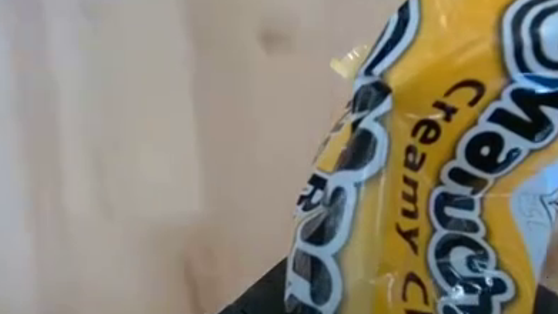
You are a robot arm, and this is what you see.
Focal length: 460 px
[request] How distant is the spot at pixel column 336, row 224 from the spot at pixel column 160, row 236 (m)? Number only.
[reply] 0.238
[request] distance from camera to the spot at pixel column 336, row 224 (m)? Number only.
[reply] 0.067
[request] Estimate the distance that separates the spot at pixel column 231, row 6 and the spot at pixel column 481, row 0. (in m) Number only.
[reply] 0.243
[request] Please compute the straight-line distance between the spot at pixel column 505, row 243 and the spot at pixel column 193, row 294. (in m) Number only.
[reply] 0.241
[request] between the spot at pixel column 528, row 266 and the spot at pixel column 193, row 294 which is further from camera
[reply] spot at pixel column 193, row 294
